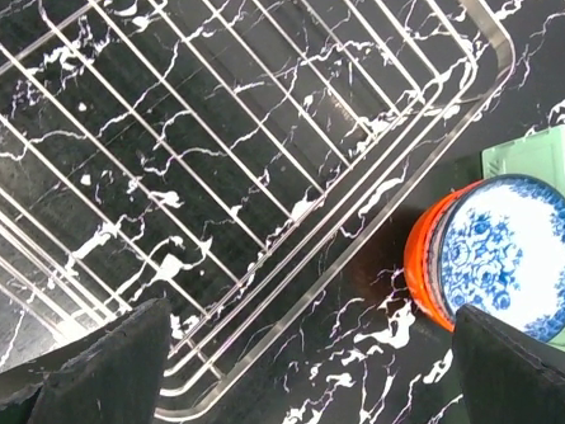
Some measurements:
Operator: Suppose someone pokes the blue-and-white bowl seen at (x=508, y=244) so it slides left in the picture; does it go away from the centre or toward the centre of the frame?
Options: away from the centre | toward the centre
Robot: toward the centre
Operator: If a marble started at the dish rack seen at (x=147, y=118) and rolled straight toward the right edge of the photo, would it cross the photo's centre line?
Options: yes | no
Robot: yes
